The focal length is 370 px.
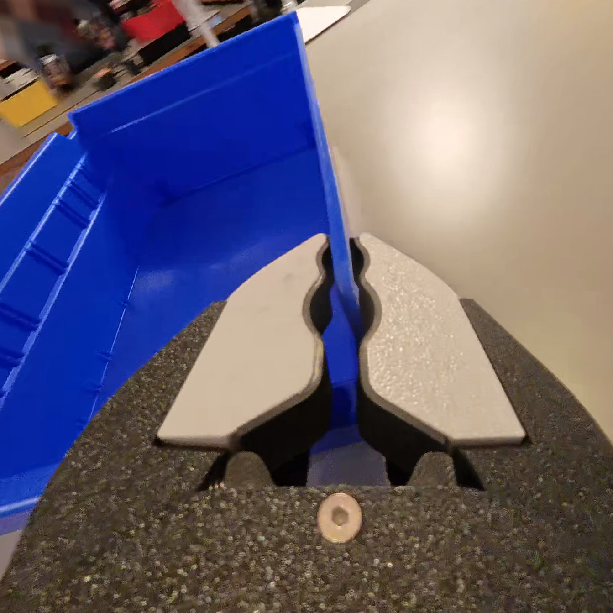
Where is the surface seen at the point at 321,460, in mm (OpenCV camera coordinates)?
(9, 70, 181)

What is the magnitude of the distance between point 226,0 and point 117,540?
216.1cm

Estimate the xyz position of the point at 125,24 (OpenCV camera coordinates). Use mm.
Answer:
(-876, -1401, 1767)

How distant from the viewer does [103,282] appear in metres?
0.29

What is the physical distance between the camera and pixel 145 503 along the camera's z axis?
0.06 meters

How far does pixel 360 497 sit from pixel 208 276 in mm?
249

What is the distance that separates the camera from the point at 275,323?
90mm

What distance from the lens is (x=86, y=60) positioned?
69.94 inches

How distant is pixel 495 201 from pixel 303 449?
20.7 centimetres

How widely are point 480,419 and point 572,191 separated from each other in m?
0.20

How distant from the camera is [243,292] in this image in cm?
10.0

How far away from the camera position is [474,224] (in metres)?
0.21

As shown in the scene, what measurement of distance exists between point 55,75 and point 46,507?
2285 millimetres

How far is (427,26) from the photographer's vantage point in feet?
1.27

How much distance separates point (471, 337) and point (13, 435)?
23.7 cm

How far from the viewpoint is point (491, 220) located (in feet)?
0.69

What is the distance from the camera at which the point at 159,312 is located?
28.2 cm

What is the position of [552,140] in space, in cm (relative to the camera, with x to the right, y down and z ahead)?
(16.9, -11.4, 22.4)
